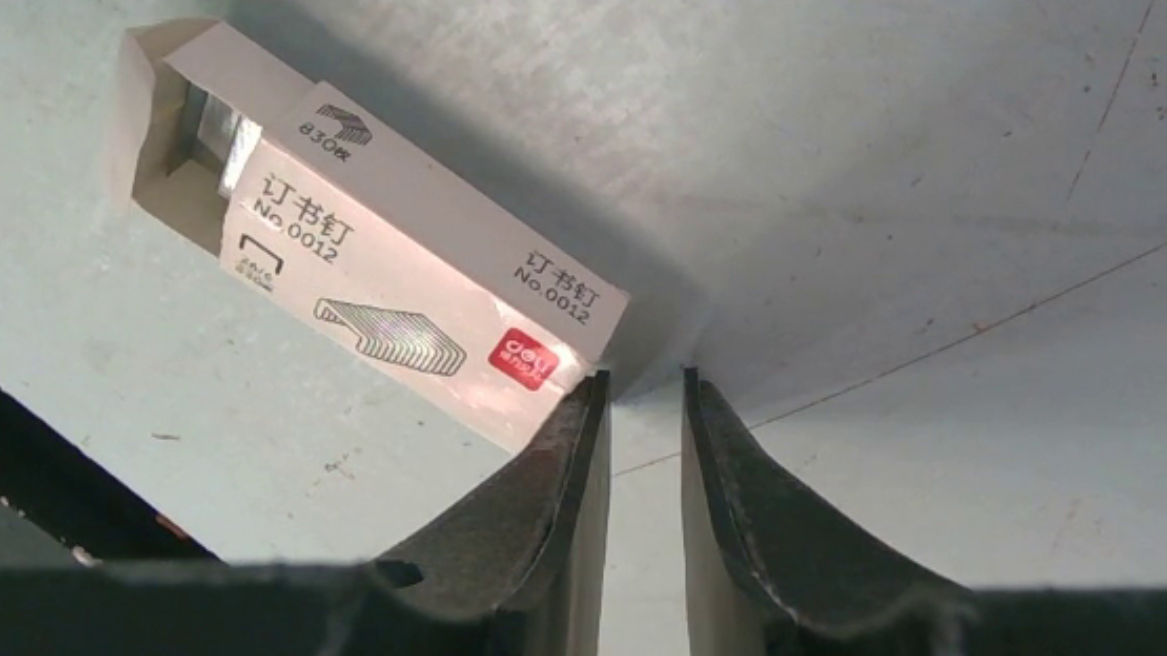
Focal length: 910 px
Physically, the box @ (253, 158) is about 0.07 m in length.
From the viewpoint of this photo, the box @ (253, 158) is 0.12 m away.
